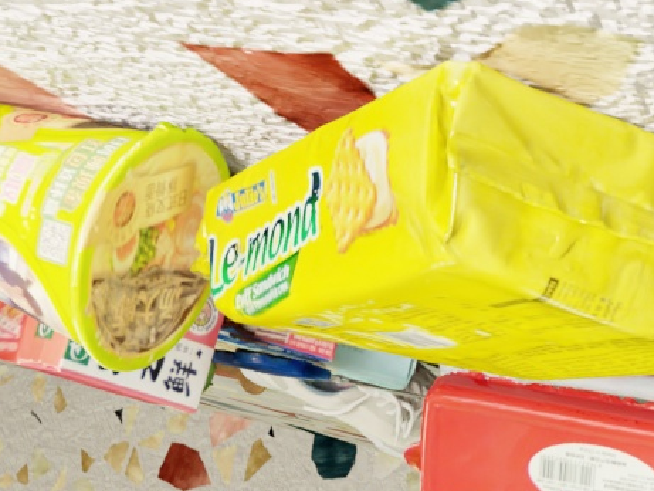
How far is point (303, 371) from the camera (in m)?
0.880
